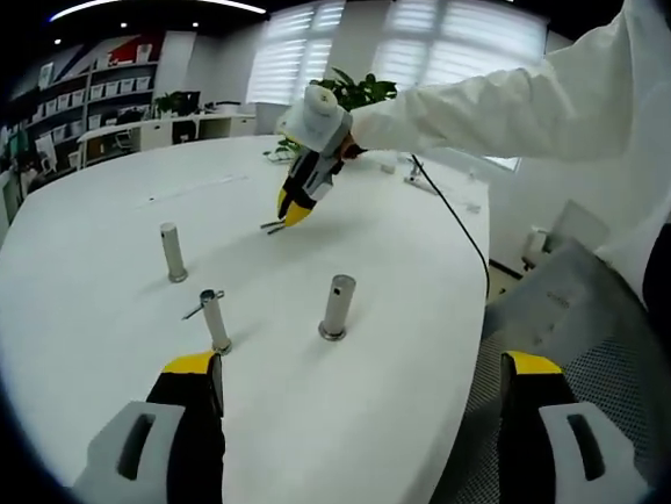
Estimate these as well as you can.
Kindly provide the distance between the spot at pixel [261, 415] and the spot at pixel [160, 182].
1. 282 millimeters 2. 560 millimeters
2. 560 millimeters
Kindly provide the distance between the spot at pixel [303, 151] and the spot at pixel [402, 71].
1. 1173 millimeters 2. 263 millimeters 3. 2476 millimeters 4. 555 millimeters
3. 2476 millimeters
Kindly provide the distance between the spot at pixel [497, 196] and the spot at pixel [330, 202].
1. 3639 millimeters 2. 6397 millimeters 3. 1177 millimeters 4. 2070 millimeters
4. 2070 millimeters
